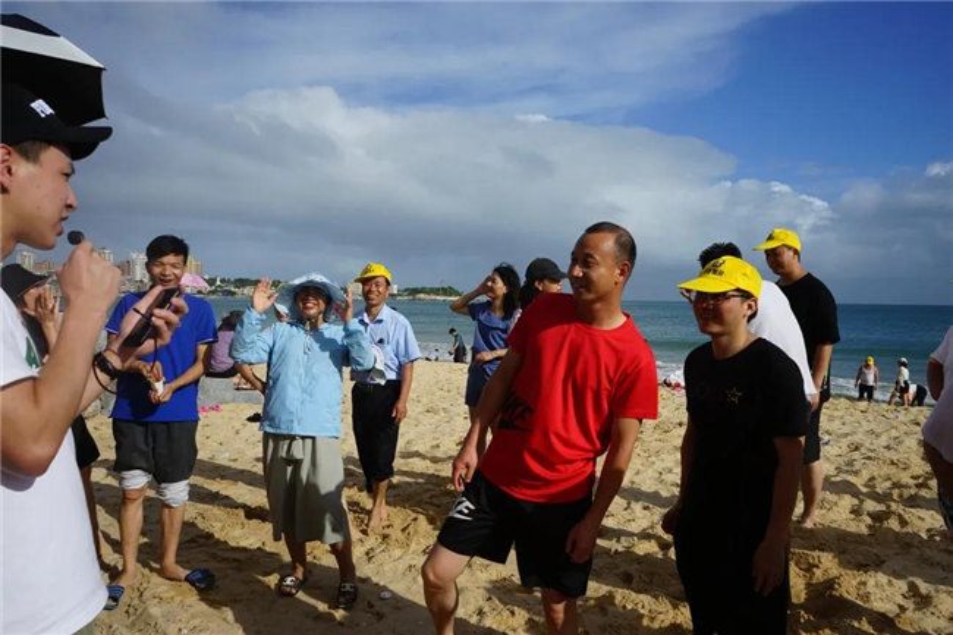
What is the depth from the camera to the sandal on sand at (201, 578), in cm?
394.1
